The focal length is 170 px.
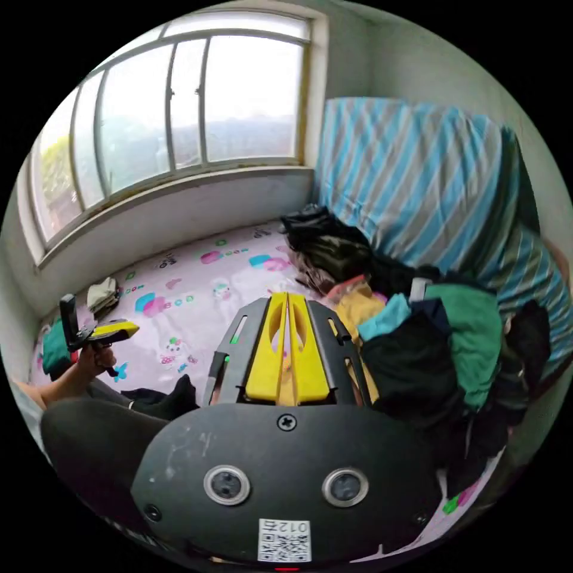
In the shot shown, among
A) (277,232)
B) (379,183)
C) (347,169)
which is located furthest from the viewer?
(277,232)

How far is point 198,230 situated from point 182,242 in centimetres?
16.5

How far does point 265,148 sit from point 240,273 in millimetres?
1147

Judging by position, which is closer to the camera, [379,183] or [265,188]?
[379,183]

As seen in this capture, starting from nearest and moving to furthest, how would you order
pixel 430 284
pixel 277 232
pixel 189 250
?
1. pixel 430 284
2. pixel 189 250
3. pixel 277 232

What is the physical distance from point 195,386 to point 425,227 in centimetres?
123.0

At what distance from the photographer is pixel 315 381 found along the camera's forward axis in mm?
63

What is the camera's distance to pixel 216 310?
0.73m

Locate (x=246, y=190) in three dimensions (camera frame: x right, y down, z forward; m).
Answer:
(-0.314, -0.764, 1.119)

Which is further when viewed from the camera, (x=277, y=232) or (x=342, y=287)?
(x=277, y=232)

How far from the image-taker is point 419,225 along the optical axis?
2.162 ft

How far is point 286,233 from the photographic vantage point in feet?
4.13

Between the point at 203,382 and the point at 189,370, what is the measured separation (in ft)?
0.25

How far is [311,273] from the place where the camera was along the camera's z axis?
2.799 feet

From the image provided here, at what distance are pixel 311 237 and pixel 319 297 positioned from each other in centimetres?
33.8

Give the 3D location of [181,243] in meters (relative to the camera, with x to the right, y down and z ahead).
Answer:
(-0.839, -0.373, 1.146)

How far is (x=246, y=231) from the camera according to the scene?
4.222 ft

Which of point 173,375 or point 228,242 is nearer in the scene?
point 173,375

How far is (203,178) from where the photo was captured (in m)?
0.90

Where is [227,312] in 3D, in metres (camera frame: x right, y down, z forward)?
(-0.276, 0.097, 0.731)

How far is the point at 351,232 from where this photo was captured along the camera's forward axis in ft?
3.15

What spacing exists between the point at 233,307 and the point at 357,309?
56.5cm

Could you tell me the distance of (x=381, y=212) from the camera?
815mm
